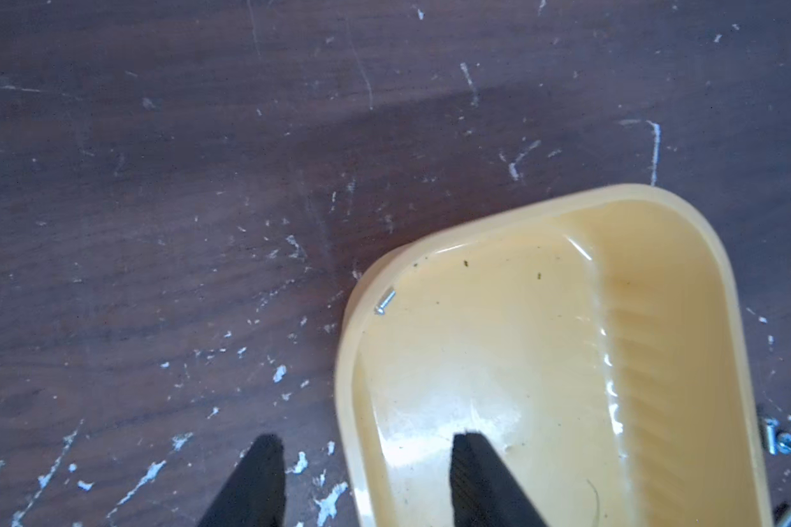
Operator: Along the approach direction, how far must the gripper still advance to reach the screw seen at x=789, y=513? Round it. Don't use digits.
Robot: Nine centimetres.
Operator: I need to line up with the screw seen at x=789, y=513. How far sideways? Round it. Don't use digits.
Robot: Twenty-six centimetres to the right.
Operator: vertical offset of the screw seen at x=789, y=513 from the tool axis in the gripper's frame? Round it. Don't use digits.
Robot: Eighteen centimetres down.
